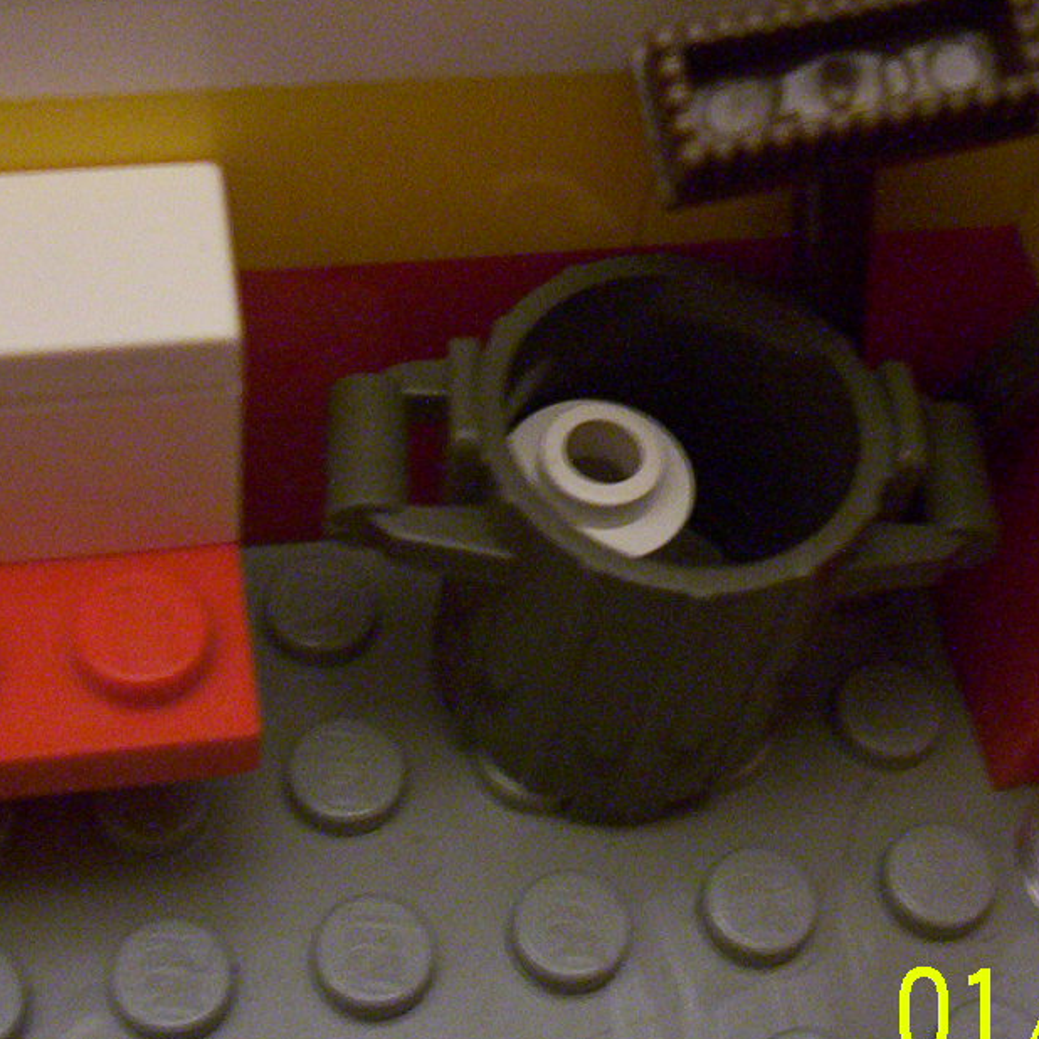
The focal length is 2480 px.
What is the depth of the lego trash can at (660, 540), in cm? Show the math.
Edge pixels: (465, 737), (967, 409)
Actual size ≈ 2.4 cm
Size in pixels = √((967 - 465)² + (737 - 409)²) = 600 px
Depth = focal length × actual size / size in pixels = 2480 × 2.4 / 600 = 9.9 cm
